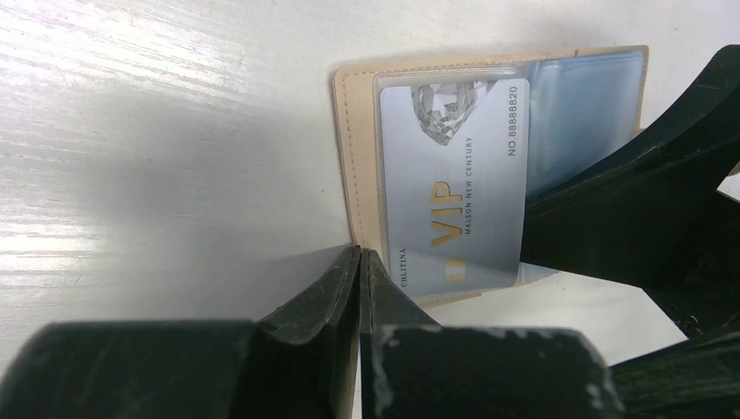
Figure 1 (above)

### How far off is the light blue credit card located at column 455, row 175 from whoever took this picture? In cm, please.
14.7 cm

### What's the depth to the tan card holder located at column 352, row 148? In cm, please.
13.9 cm

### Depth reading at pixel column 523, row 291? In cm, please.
22.0 cm

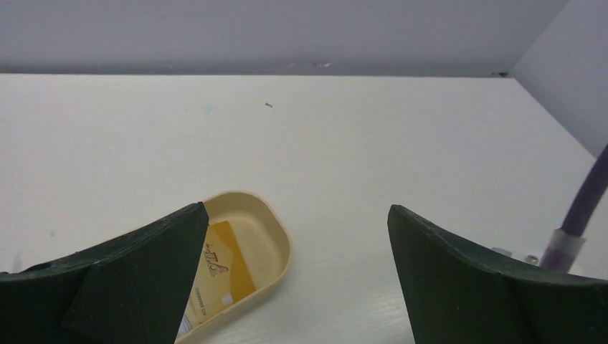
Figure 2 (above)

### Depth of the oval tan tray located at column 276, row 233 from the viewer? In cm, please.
30.4 cm

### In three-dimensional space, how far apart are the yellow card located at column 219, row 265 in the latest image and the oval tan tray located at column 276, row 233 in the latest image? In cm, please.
6.1 cm

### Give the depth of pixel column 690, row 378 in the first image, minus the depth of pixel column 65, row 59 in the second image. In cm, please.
-32.9 cm

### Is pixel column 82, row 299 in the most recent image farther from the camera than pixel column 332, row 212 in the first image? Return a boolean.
false

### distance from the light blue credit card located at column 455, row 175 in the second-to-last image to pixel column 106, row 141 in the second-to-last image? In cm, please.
11.4 cm

